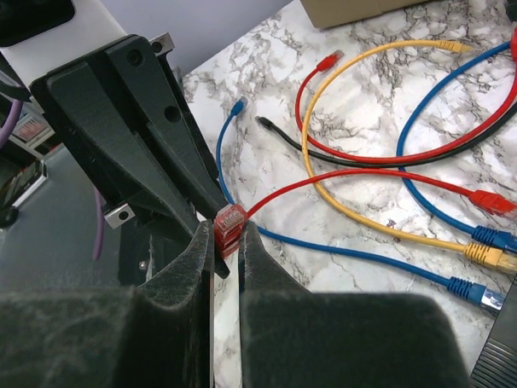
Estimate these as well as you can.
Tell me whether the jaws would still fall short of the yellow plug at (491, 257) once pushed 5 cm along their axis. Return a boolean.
False
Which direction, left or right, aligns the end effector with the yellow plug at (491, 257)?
Right
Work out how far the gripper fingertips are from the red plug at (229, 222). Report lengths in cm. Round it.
2 cm
